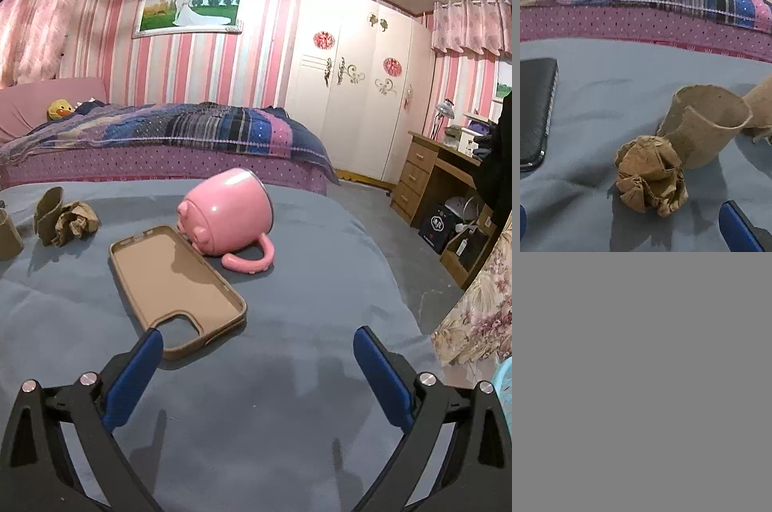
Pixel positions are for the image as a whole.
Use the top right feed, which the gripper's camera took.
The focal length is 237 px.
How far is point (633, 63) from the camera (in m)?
0.274
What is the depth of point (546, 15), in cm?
87.5
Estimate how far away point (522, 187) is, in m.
0.143
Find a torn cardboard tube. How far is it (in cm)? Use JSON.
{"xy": [705, 128], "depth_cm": 13.2}
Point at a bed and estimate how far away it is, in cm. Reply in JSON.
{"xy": [602, 6], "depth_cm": 83.5}
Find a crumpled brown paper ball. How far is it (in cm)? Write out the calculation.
Position in the image: (652, 180)
Endpoints: (641, 136), (655, 209)
Span in pixels = sqrt((655 - 641)^2 + (209 - 136)^2) = 74 px
Physical span ≈ 4.3 cm
Distance = focal length * physical span / span in pixels = 237 * 4.3 / 74 = 13.8 cm
